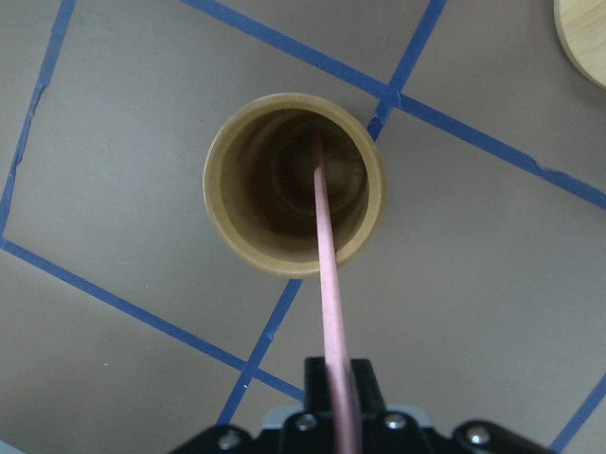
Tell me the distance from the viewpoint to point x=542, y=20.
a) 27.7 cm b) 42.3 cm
a

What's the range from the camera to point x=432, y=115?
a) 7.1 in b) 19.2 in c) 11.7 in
c

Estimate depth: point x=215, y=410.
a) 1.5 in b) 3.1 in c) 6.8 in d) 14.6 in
d

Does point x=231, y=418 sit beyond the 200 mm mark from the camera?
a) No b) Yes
b

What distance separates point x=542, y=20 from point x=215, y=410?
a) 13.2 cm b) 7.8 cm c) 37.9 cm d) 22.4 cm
c

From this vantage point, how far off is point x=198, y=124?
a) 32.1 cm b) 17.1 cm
a

